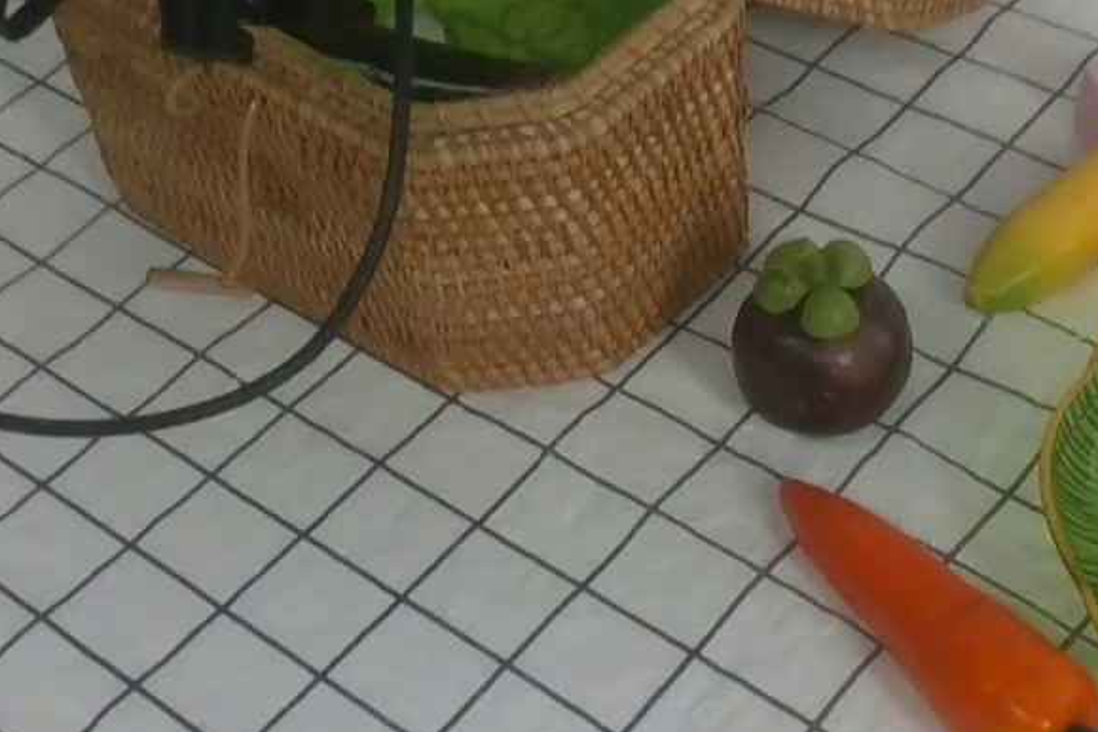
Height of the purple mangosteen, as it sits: 0.061 metres.
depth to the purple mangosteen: 0.583 metres.
